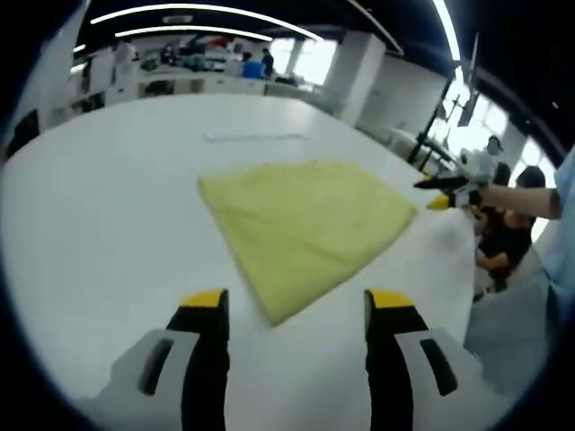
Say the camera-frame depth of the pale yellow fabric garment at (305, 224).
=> about 23.9 cm
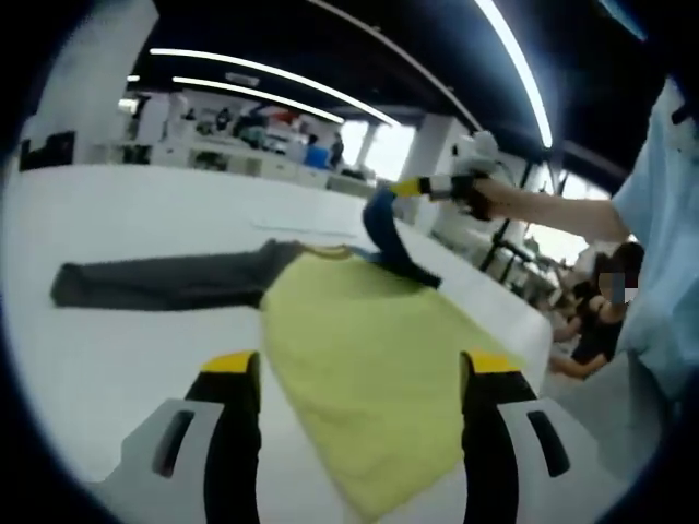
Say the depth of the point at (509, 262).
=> about 174.0 cm
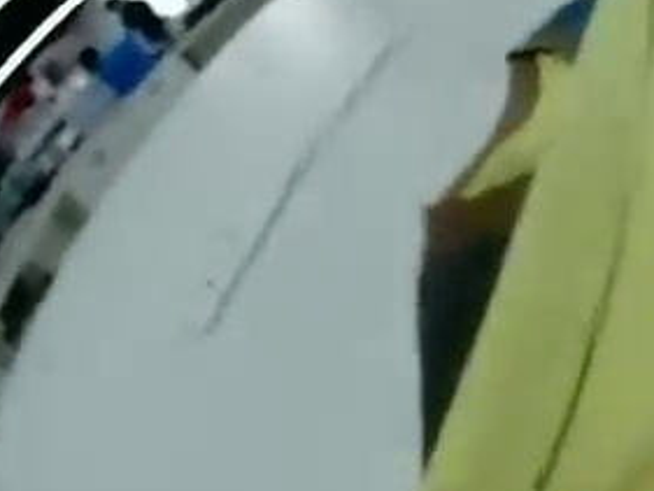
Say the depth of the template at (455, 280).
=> about 17.2 cm
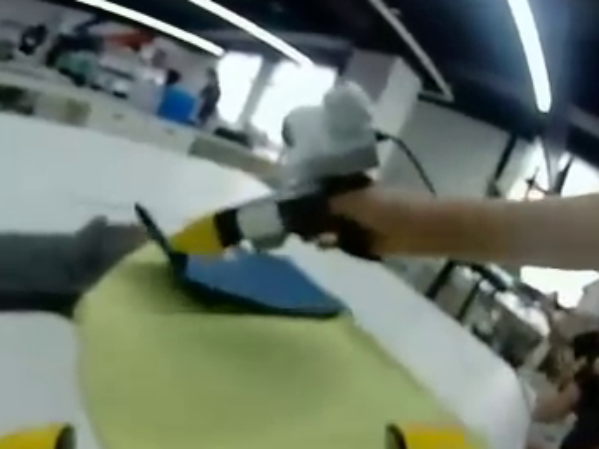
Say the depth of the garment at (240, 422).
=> about 21.4 cm
